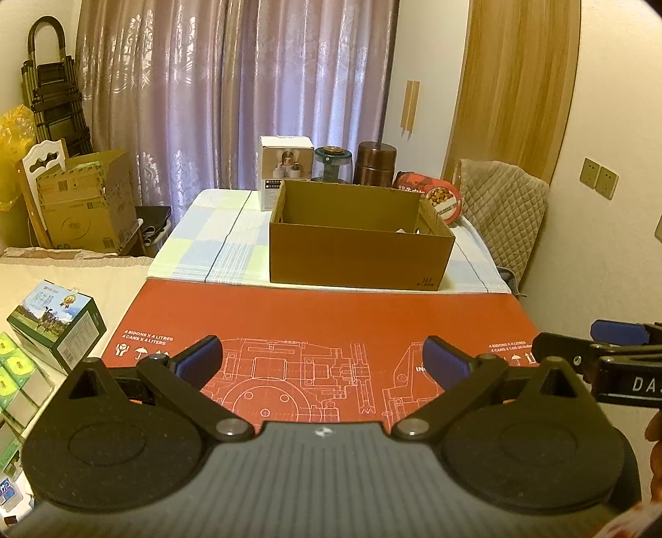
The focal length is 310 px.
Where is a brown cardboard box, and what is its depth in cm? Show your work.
Pixel: (332, 234)
Edges: (269, 230), (454, 242)
Apparent size = sqrt((454 - 269)^2 + (242 - 230)^2) = 185 px
True size: about 32.9 cm
Distance = focal length * true size / apparent size = 310 * 32.9 / 185 = 55.1 cm
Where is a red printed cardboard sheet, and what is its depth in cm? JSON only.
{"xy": [304, 355], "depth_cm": 44.4}
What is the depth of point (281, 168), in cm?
75.7
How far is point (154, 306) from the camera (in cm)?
48.6
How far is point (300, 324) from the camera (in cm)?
49.6
